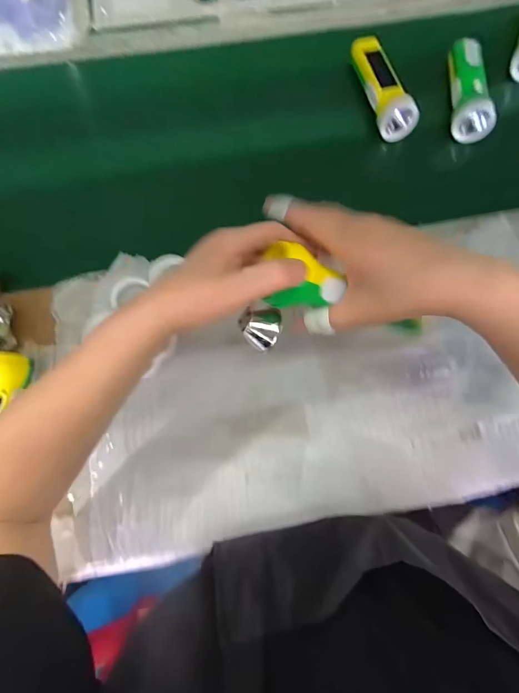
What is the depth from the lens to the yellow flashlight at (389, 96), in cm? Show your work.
Edge pixels: (363, 37), (404, 139)
Real span across the line of sight ≈ 16.6 cm
Apparent span = √((404 - 363)² + (139 - 37)²) = 110 px
Focal length ≈ 330 px
Distance from the camera = focal length × real span / apparent span = 330 × 16.6 / 110 = 49.8 cm
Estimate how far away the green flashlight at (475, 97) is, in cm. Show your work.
Edge pixels: (469, 37), (472, 144)
Real span across the line of sight ≈ 16.1 cm
Apparent span = √((472 - 469)² + (144 - 37)²) = 107 px
Distance from the camera = focal length × real span / apparent span = 330 × 16.1 / 107 = 49.7 cm
